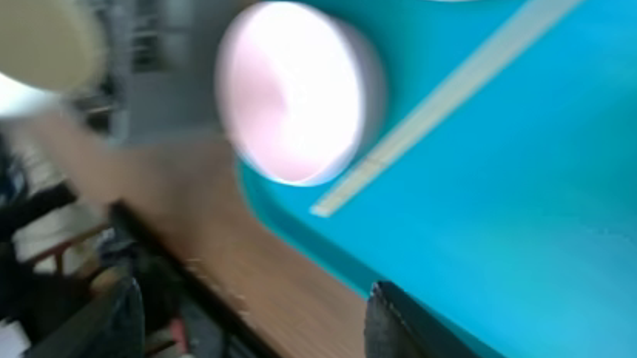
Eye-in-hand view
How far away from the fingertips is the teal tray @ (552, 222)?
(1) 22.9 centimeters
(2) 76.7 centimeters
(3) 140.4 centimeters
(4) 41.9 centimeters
1

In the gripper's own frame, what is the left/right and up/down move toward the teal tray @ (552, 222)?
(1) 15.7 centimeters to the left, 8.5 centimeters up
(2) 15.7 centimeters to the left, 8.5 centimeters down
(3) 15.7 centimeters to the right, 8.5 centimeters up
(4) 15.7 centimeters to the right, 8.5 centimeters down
4

